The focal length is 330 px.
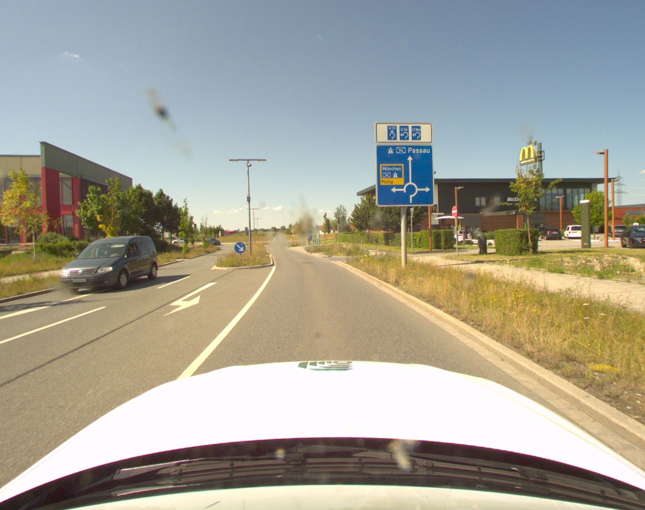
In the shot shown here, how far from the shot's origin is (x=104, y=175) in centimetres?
4759

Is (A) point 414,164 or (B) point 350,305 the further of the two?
(A) point 414,164

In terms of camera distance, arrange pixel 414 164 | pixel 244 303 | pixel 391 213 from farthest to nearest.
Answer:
pixel 391 213, pixel 414 164, pixel 244 303

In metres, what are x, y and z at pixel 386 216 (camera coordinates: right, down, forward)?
(6.57, -3.88, 33.84)

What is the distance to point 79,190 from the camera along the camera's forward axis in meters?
41.1

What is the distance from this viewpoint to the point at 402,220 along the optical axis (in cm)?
3353

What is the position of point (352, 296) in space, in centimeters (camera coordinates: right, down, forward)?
(78, 104, 870)

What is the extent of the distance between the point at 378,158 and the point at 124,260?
1037 centimetres

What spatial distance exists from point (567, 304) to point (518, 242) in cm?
1342

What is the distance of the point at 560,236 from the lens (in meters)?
42.5

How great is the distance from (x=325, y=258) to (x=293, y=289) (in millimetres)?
14647

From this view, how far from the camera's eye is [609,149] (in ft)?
66.0

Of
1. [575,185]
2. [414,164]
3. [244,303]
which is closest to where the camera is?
[244,303]

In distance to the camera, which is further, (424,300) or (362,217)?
(362,217)

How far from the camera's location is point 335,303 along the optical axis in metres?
7.82

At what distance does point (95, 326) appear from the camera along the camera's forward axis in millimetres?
6164

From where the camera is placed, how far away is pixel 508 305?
639cm

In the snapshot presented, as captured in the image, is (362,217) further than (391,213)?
Yes

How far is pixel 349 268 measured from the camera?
1616cm

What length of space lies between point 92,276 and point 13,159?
4244 cm

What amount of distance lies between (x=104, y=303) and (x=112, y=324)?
2.80 m

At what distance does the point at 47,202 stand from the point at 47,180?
2293 mm

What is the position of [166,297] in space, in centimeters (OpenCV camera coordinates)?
(-423, 113, 914)
